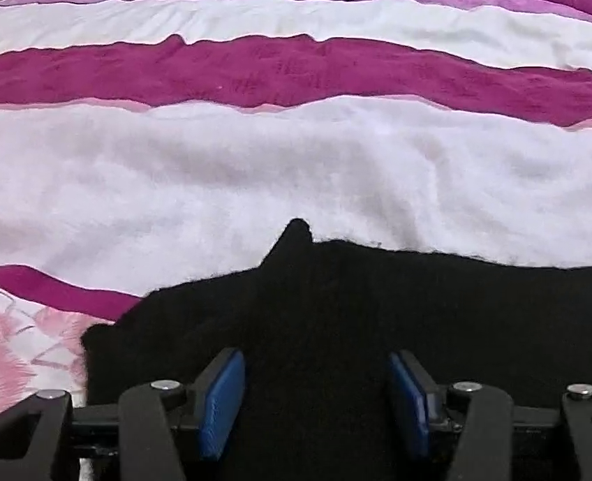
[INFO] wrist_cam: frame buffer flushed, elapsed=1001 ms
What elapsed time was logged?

1001 ms

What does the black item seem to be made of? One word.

Fabric

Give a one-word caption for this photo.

Cloth

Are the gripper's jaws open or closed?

The gripper's jaws are open.

which one is more distant the bed at <247, 166> or the surface at <110, 317>
Use a full sentence.

Between the bed at <247, 166> and the surface at <110, 317>, the greater distance from the camera belongs to the bed at <247, 166>.

Camera-to-surface at <82, 33> range? Use a full sentence.

From the lens, the surface at <82, 33> is about 0.574 meters away.

nearer the camera? the surface at <220, 392> or the surface at <524, 224>
Use a full sentence.

Between the surface at <220, 392> and the surface at <524, 224>, the one that comes first in depth is the surface at <220, 392>.

Which is further off, the surface at <389, 30> or the surface at <232, 69>? Use a full sentence.

Comparing the surface at <232, 69> and the surface at <389, 30>, the more distant object is the surface at <389, 30>.

